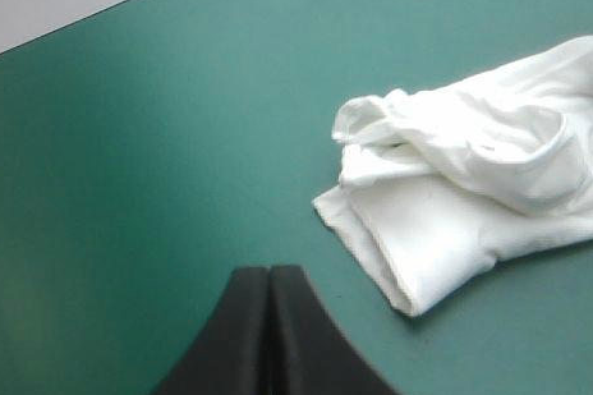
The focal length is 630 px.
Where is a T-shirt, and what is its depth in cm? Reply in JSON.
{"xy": [500, 170], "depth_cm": 46.0}
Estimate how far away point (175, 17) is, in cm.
65.5
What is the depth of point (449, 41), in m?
0.583
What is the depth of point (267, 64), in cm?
60.4
